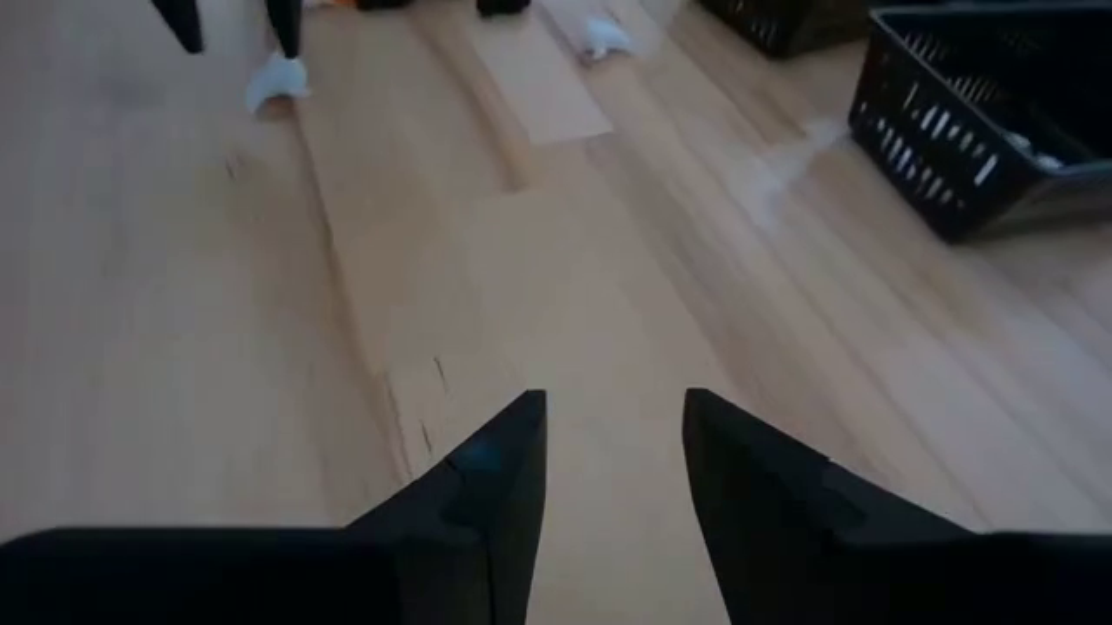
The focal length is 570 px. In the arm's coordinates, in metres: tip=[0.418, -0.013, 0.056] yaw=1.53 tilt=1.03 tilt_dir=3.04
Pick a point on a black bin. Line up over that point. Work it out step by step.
Black bin: pixel (970, 113)
Spot straight below the gripper: (576, 517)
Offset right in the image ~ 0.149 m
Offset up in the image ~ 0.142 m
Image right, in the arm's axes = (cos(yaw), sin(yaw)) = (cos(1.53), sin(1.53)) = (0.041, 0.999)
Image up, in the arm's axes = (-sin(yaw), cos(yaw)) = (-0.999, 0.041)
Move = offset right * image right + offset up * image up = 0.149 * (0.041, 0.999) + 0.142 * (-0.999, 0.041) = (-0.136, 0.155) m
Target = tip + move = (0.418, -0.013) + (-0.136, 0.155) = (0.282, 0.142) m
Distance to move = sqrt((-0.136)**2 + 0.155**2) = 0.206 m
Lined up before moving (within 0.02 m)? 0.206 >= 0.02, so no
